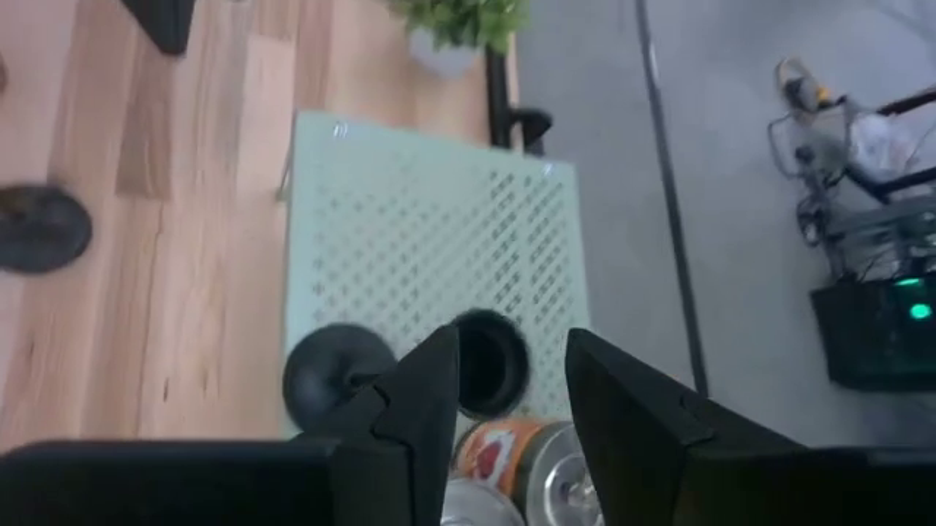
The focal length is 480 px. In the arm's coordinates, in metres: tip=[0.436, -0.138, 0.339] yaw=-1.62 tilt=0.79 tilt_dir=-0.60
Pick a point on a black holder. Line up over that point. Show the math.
Black holder: at (340, 371)
Spot straight below the gripper: (334, 383)
Offset right in the picture ≈ 0.003 m
Offset up in the picture ≈ 0.006 m
Picture right, in the arm's axes = (cos(yaw), sin(yaw)) = (cos(-1.62), sin(-1.62)) = (-0.049, -0.999)
Picture up, in the arm's axes = (-sin(yaw), cos(yaw)) = (0.999, -0.049)
Move = offset right × picture right + offset up × picture up = 0.003 × (-0.049, -0.999) + 0.006 × (0.999, -0.049) = (0.006, -0.003) m
New position = tip + move = (0.436, -0.138) + (0.006, -0.003) = (0.442, -0.141) m
Length of the move = √(0.006² + (-0.003)²) = 0.007 m
Lined up already (within 0.02 m)? 0.007 < 0.02, so yes
